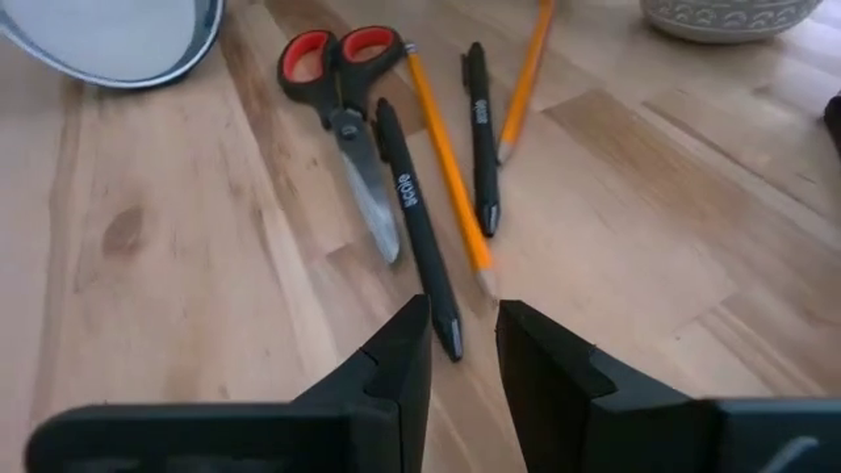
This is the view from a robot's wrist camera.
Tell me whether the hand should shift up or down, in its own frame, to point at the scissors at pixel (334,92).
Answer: Up.
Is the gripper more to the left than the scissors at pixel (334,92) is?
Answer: No.
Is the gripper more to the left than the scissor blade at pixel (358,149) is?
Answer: No.
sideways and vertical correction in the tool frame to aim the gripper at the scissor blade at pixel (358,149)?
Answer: 44 millimetres to the left, then 25 millimetres up.
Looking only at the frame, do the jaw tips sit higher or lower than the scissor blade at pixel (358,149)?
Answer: Lower.
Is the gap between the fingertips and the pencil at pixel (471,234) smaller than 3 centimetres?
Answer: No.
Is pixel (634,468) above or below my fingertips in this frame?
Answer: Below.
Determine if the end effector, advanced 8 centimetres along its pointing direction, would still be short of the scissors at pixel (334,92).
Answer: Yes.
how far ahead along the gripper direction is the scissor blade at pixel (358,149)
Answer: 101 millimetres.
